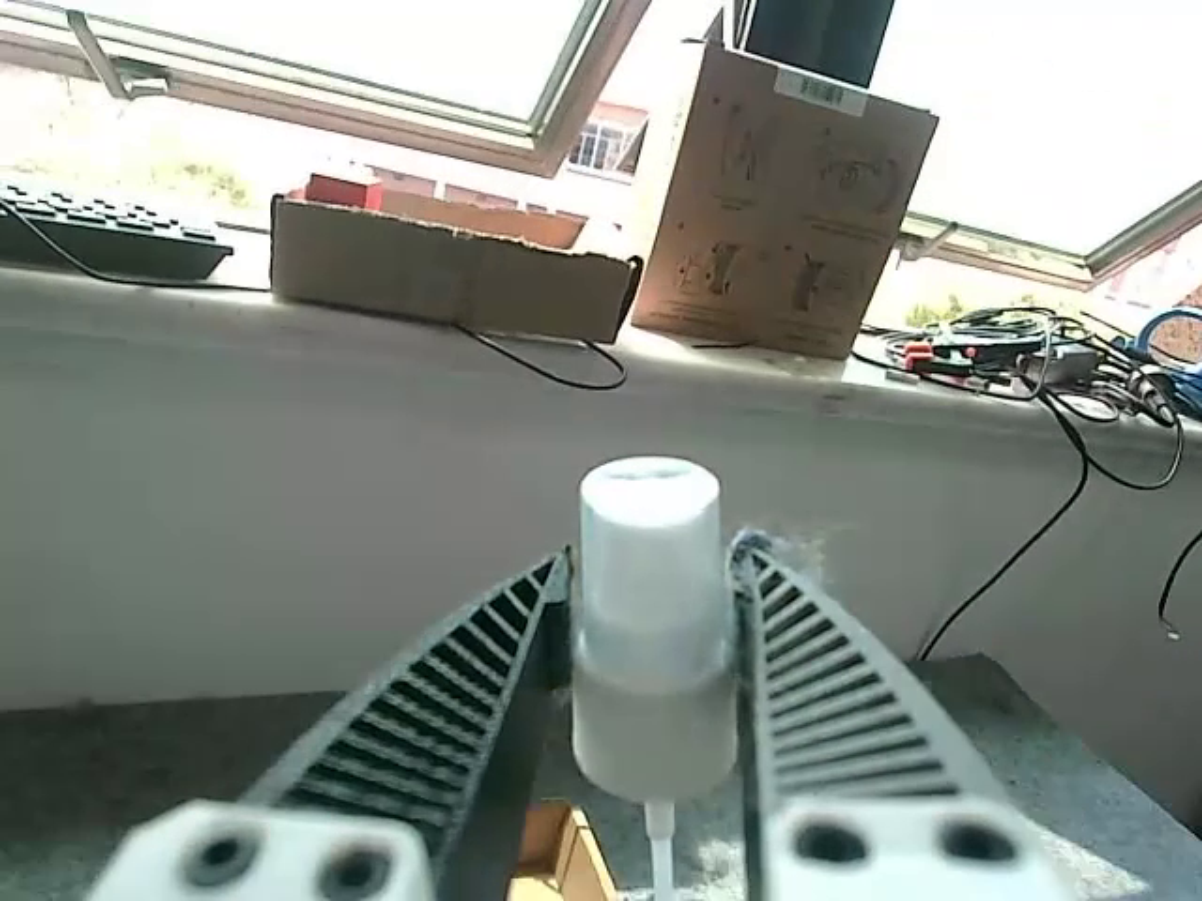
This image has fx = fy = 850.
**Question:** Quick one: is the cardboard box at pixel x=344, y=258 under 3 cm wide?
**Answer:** no

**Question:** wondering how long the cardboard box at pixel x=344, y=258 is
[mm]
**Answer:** I'd guess 178 mm.

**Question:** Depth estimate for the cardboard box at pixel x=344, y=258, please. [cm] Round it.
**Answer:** 41 cm.

